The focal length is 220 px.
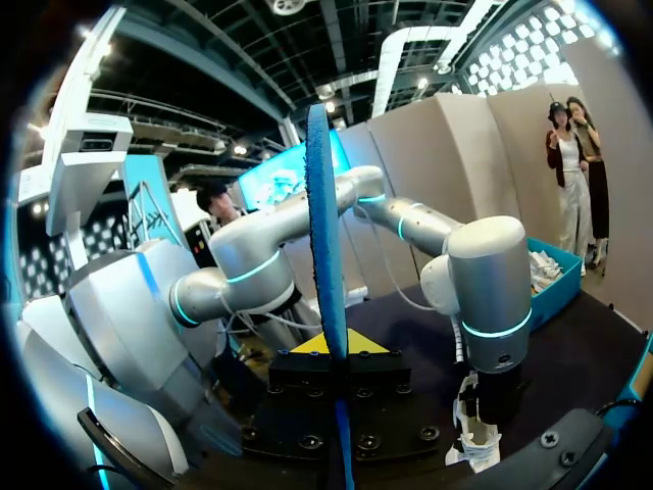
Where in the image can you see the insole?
(321, 256)

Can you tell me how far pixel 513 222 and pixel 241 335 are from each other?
132.36 inches

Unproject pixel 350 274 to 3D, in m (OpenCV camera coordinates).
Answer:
(0.105, 0.244, 2.290)

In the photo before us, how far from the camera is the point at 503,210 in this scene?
1618 millimetres

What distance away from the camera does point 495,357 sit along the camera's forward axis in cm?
18.5

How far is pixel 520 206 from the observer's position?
5.362 feet

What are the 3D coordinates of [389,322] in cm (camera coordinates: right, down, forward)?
(19.7, 28.7, 82.5)

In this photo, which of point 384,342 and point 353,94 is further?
point 353,94

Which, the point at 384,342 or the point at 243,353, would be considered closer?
the point at 384,342

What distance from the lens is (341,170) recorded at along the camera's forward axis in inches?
63.99

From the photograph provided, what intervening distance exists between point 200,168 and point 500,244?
5.951m

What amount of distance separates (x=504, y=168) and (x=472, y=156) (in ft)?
1.672

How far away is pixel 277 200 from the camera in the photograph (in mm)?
1825

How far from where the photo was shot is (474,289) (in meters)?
0.183

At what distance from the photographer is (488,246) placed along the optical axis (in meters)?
0.164

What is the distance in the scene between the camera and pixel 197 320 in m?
0.405

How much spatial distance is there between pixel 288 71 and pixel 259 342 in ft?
17.997

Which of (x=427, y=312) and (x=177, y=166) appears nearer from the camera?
(x=427, y=312)
